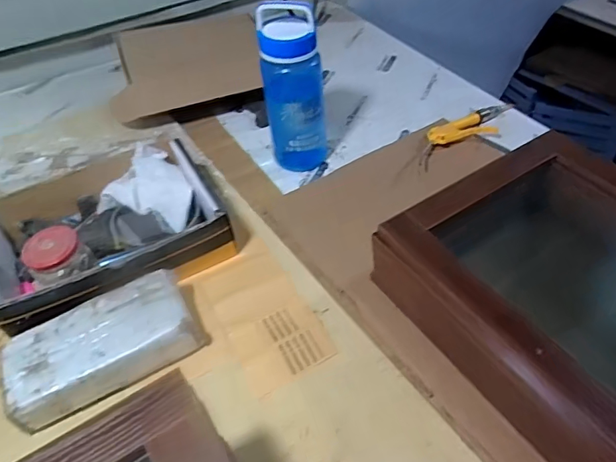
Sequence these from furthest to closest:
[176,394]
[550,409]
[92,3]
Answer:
[92,3] → [550,409] → [176,394]

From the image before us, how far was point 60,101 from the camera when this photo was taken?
1.173 m

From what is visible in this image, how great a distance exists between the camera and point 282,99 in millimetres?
816

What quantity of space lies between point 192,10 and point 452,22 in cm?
80.5

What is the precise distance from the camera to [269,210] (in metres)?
0.843

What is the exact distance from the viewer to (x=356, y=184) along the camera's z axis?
0.901m

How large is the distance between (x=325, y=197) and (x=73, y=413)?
0.492m

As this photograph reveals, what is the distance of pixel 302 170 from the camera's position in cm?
91.4

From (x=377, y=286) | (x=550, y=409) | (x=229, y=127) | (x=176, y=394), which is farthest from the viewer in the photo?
(x=229, y=127)

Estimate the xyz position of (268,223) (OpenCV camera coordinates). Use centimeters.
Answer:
(-6.4, -1.4, 81.8)

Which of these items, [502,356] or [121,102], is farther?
[121,102]

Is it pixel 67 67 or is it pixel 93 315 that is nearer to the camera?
pixel 93 315

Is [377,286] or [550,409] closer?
[550,409]

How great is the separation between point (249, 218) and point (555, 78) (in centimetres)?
142.2

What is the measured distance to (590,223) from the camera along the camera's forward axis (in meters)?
0.713

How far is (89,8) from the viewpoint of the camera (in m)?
1.192

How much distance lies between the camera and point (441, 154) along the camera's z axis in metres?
0.918

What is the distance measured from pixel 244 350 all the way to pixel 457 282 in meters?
0.277

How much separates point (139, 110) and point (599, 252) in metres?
0.905

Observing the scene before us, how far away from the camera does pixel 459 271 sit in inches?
21.92

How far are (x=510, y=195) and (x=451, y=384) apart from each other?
0.361 m

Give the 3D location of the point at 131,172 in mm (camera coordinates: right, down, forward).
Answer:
(-268, -92, 771)

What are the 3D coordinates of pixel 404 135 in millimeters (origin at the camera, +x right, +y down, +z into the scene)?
(200, -197, 983)
